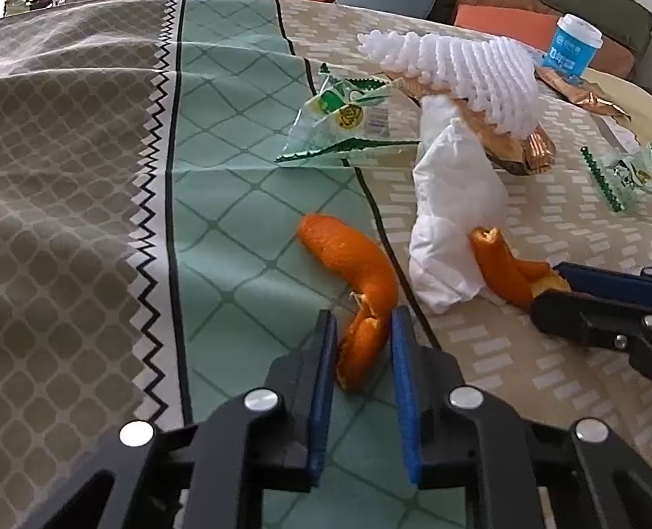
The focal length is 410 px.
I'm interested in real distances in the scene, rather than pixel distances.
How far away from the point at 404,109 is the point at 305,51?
0.125 metres

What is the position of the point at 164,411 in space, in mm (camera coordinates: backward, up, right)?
(-101, -41, -44)

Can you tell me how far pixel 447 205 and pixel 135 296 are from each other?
11.1cm

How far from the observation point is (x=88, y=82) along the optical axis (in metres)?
0.173

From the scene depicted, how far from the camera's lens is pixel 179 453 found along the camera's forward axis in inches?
2.79

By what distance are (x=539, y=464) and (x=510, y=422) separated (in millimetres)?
11

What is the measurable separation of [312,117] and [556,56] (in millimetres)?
366

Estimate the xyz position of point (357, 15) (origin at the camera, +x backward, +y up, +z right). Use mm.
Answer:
(-319, 222, 24)

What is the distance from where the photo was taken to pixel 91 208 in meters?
0.135

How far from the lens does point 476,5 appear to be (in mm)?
1158

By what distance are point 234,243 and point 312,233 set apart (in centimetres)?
2.7

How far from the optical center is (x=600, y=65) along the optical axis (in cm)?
96.9

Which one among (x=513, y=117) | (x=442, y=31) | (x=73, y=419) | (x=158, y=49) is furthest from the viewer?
(x=442, y=31)

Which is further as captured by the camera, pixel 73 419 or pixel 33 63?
pixel 33 63

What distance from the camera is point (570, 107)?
30.2 centimetres

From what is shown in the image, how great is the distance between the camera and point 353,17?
0.314 metres

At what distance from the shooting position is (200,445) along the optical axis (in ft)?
0.220

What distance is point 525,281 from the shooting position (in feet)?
0.471

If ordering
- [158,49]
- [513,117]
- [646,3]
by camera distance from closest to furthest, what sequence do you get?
1. [513,117]
2. [158,49]
3. [646,3]

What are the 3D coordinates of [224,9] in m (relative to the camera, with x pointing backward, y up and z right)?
(-0.275, 0.199, -0.087)

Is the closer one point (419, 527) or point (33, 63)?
point (419, 527)

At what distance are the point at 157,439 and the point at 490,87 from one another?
0.189 meters
